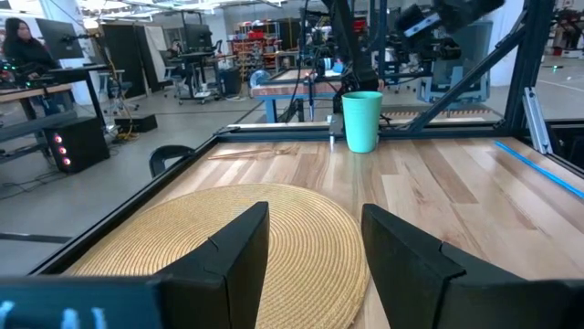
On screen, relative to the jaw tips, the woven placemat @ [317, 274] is lower.
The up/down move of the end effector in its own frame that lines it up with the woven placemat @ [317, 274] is 166 millimetres down.
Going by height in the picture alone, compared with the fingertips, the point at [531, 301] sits lower.
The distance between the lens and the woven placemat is 324 millimetres.
